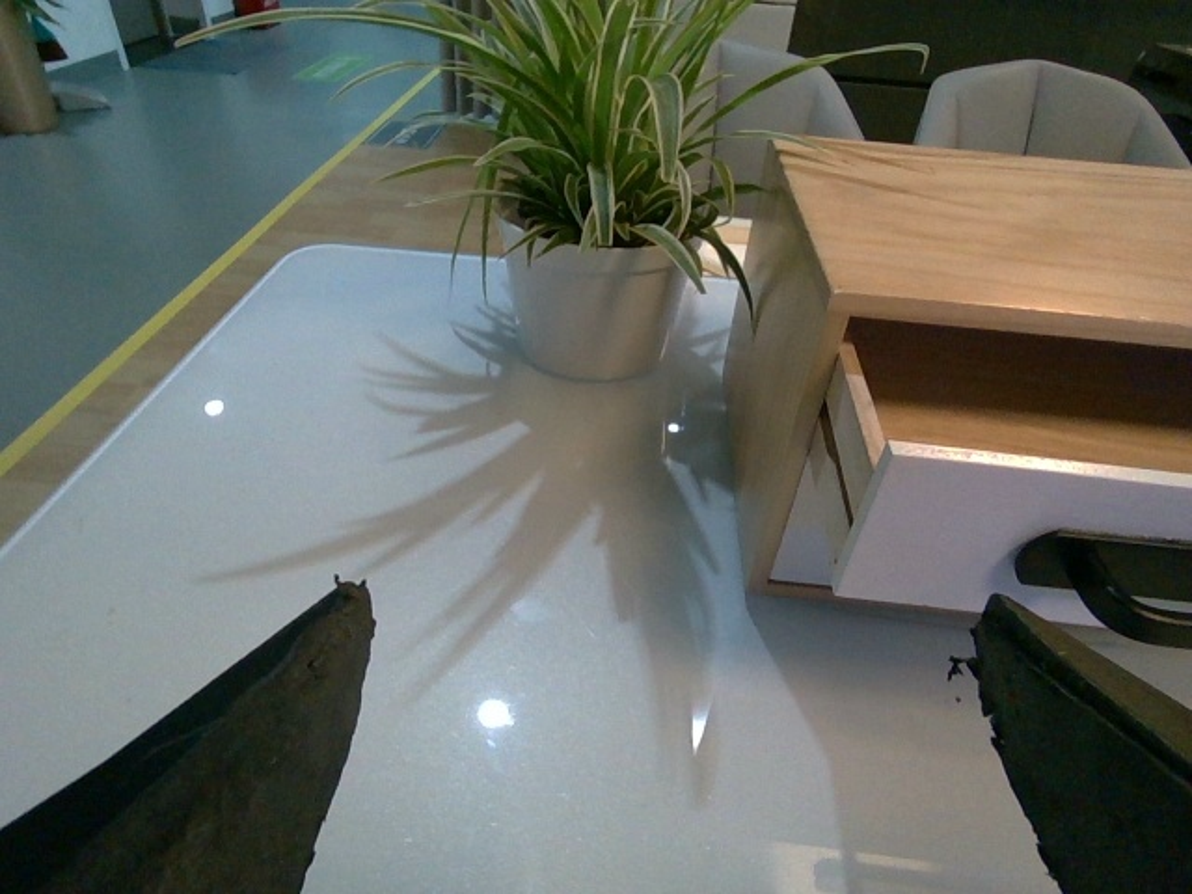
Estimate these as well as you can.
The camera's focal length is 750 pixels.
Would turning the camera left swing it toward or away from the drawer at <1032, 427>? away from
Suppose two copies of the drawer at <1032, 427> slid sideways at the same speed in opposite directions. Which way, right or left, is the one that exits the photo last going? left
